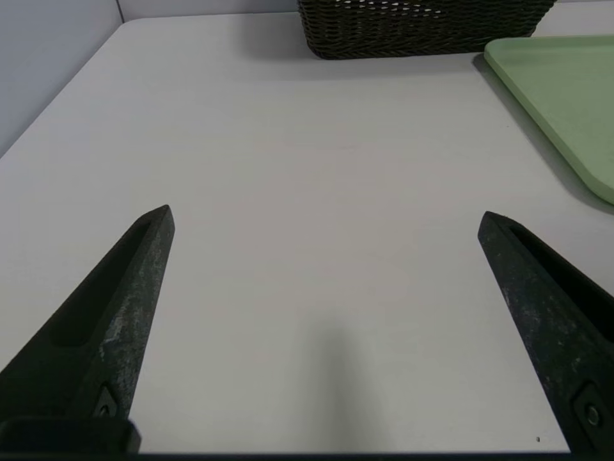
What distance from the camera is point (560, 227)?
0.247 metres

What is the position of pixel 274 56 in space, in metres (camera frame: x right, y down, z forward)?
(-0.036, -0.189, 0.448)

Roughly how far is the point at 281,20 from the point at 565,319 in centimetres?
54.5

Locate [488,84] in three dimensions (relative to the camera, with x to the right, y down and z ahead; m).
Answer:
(0.168, -0.135, 0.386)

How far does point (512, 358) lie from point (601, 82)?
0.323 metres

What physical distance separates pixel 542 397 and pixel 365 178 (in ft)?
0.535

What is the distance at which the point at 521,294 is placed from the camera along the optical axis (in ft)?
0.333

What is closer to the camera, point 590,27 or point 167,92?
point 167,92

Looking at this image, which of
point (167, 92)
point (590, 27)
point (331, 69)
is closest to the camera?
point (167, 92)

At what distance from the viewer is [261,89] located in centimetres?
39.0

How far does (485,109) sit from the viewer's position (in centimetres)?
35.2

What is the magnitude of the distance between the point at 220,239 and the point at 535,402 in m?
0.175

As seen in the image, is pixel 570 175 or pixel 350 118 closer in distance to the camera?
pixel 570 175

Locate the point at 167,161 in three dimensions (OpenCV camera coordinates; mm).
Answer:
(-104, -51, 304)

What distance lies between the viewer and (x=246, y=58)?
447 mm

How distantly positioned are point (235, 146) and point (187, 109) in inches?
3.20

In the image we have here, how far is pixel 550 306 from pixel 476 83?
0.350m

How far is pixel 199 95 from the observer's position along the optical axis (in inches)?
15.13

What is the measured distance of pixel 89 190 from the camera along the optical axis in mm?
280

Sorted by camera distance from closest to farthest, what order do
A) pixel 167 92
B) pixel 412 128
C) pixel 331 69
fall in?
pixel 412 128, pixel 167 92, pixel 331 69

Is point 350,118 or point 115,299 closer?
point 115,299

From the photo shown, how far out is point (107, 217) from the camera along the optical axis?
259 millimetres

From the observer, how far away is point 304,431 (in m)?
0.165
